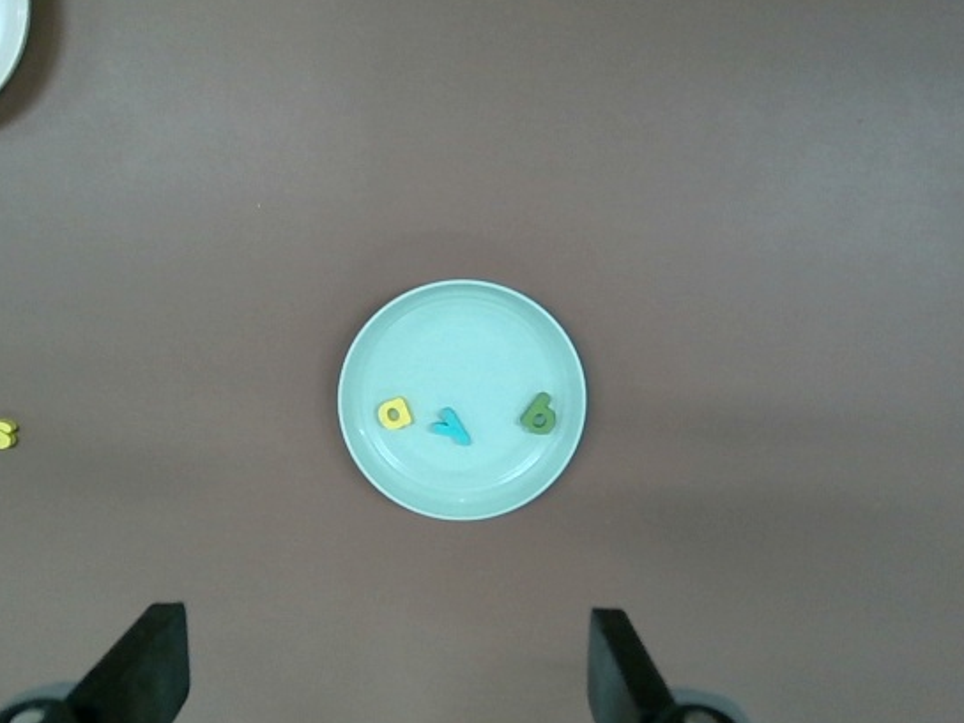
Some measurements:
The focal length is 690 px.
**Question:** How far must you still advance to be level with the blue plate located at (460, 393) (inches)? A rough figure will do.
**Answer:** 16 in

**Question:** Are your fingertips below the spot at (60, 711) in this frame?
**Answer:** no

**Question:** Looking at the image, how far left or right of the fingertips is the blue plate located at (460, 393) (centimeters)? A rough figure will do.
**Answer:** 3 cm right

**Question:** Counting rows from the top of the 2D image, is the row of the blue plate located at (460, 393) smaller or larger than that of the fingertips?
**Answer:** smaller

